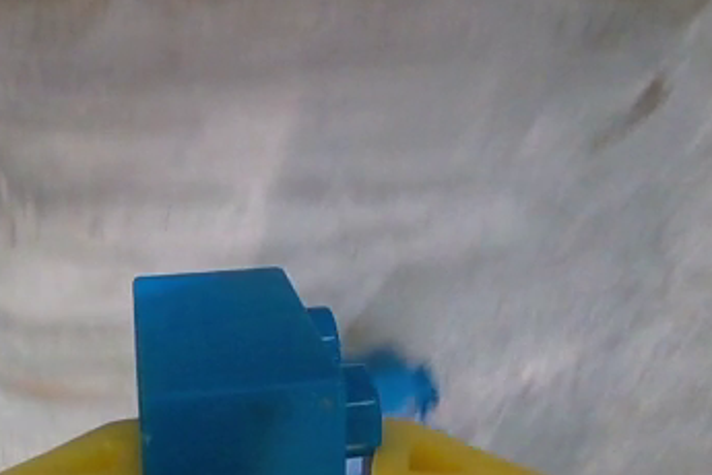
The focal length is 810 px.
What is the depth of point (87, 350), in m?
0.164
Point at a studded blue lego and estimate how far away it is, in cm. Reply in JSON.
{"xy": [248, 432], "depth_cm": 7.6}
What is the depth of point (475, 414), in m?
0.176
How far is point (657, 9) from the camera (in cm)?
17.5
